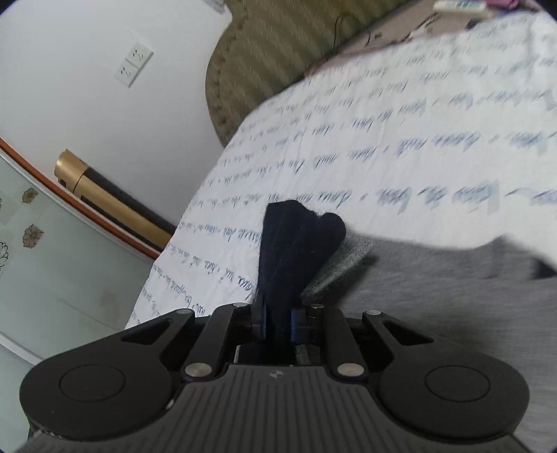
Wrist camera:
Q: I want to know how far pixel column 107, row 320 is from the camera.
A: 91.6 centimeters
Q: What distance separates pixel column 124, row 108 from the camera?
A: 82.9 centimeters
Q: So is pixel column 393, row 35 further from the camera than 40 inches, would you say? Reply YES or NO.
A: NO
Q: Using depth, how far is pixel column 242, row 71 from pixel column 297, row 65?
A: 19.4 centimeters
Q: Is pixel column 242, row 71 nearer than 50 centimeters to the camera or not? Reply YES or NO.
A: NO
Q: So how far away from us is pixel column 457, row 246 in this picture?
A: 15.6 centimeters
